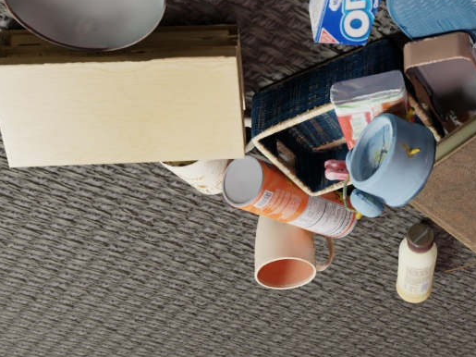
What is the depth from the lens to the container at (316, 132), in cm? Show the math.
Edges: (395, 35), (308, 194)
True size parallel to the image plane ≈ 21.0 cm
Apparent size = sqrt((395 - 308)^2 + (194 - 35)^2) = 181 px
Focal length ≈ 850 px
Depth = focal length * true size / apparent size = 850 * 21.0 / 181 = 98.6 cm
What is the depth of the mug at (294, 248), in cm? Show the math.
Edges: (254, 252), (334, 252)
True size parallel to the image plane ≈ 10.9 cm
Apparent size = 334 - 254 = 80 px
Depth = focal length * true size / apparent size = 850 * 10.9 / 80 = 115.8 cm
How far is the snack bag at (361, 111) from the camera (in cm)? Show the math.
Edges: (335, 115), (407, 91)
True size parallel to the image plane ≈ 8.0 cm
Apparent size = sqrt((407 - 335)^2 + (115 - 91)^2) = 76 px
Depth = focal length * true size / apparent size = 850 * 8.0 / 76 = 89.5 cm
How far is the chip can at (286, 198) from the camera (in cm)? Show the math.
Edges: (224, 175), (356, 218)
True size parallel to the image plane ≈ 17.6 cm
Apparent size = sqrt((356 - 224)^2 + (218 - 175)^2) = 139 px
Depth = focal length * true size / apparent size = 850 * 17.6 / 139 = 107.6 cm
